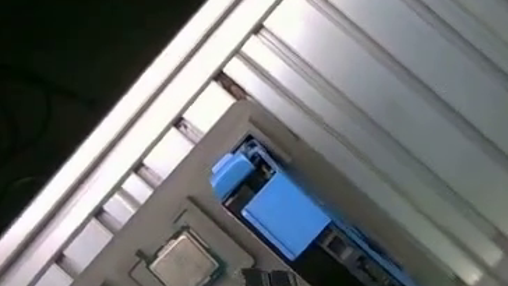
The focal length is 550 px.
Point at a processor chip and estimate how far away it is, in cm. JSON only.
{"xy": [183, 264], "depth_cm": 33.7}
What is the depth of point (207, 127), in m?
0.36
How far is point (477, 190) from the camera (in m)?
0.35
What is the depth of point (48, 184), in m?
0.36
